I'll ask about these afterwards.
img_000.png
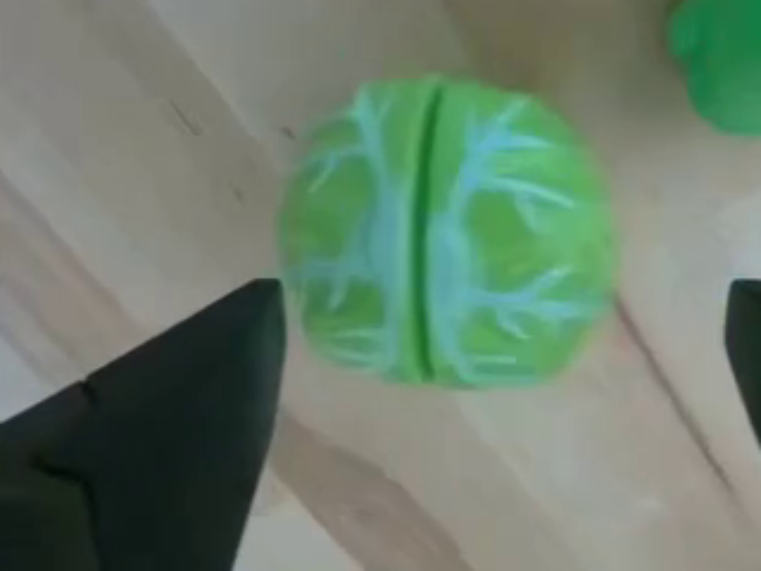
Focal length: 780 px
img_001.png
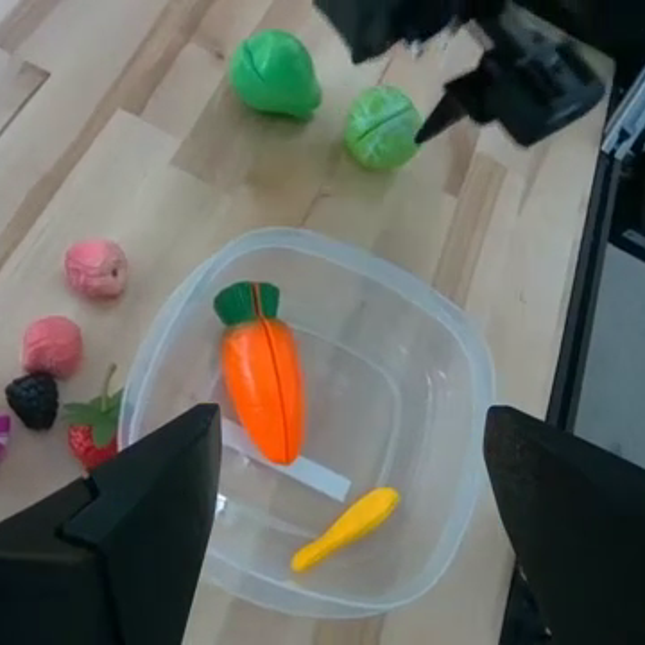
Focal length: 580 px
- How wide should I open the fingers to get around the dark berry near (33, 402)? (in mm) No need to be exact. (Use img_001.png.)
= 22
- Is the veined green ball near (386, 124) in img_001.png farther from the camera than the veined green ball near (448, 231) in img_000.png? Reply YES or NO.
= YES.
